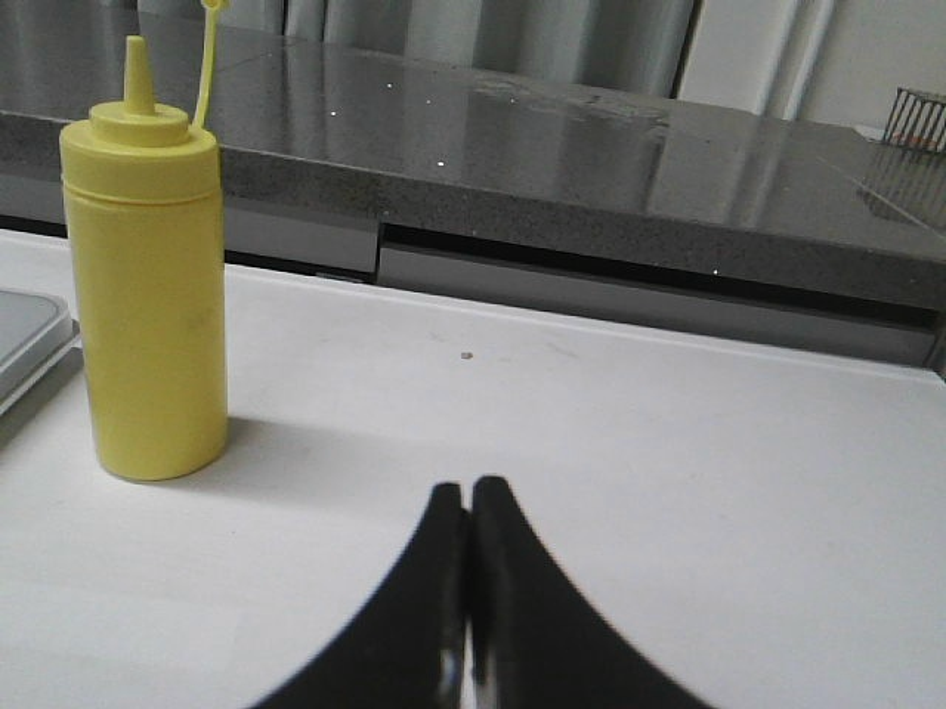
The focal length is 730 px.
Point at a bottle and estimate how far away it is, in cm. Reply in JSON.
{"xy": [139, 169], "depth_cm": 28.6}
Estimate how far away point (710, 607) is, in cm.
33.8
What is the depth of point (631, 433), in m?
0.456
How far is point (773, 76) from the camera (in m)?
1.056
